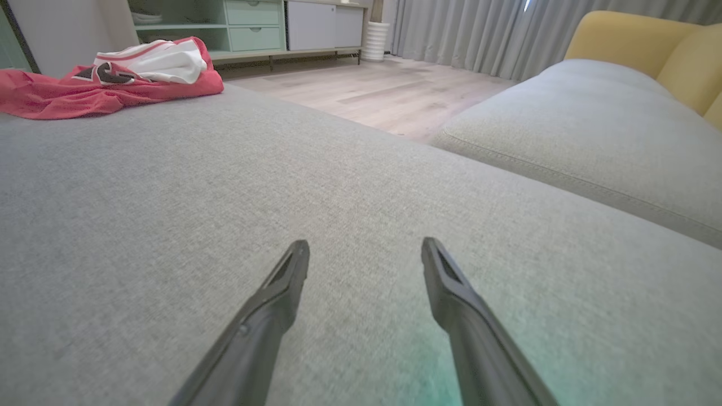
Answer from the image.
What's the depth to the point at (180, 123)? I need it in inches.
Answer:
about 10.4 in
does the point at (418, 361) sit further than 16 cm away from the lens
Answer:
no
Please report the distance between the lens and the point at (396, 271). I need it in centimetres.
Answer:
about 13.2 cm
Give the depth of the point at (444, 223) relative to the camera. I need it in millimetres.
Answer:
about 165 mm
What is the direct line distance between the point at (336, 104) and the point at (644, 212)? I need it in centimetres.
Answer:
about 162.8 cm
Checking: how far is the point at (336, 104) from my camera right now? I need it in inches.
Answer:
about 66.8 in
